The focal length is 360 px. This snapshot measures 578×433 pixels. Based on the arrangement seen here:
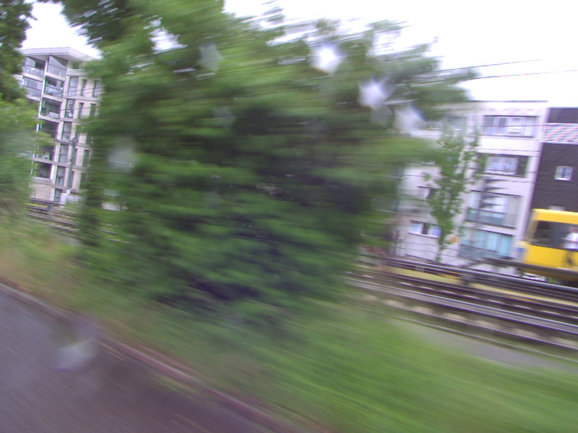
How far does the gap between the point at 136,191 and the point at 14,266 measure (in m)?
3.08

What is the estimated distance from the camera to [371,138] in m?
2.87

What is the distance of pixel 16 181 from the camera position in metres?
7.56

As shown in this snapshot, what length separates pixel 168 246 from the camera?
12.9 ft

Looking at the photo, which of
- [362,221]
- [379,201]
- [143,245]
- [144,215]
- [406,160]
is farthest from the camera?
[143,245]

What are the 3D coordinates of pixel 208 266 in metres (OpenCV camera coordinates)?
(-0.83, 0.50, 3.66)

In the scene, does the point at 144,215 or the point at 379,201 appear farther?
the point at 144,215

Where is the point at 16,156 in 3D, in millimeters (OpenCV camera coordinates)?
(-6809, -1427, 8906)

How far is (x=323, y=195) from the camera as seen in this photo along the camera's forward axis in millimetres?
3887

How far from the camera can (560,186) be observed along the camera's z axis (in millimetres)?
24953

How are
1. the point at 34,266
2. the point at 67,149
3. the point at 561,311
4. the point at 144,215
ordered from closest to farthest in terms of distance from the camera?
the point at 144,215 → the point at 34,266 → the point at 561,311 → the point at 67,149

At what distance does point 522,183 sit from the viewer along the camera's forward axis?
2513 centimetres

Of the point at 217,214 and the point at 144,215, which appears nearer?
the point at 217,214

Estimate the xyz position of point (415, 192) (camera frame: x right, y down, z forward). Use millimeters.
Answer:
(1105, -202, 3120)

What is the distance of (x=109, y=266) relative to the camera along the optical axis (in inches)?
202

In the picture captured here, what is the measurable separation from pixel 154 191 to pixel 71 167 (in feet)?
153

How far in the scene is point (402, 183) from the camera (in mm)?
3276

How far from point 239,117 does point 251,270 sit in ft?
4.63

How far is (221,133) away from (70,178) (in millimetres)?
47571

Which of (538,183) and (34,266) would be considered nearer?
(34,266)

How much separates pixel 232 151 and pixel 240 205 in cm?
72

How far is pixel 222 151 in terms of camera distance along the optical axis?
12.2ft

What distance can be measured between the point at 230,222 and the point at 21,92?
1168 cm
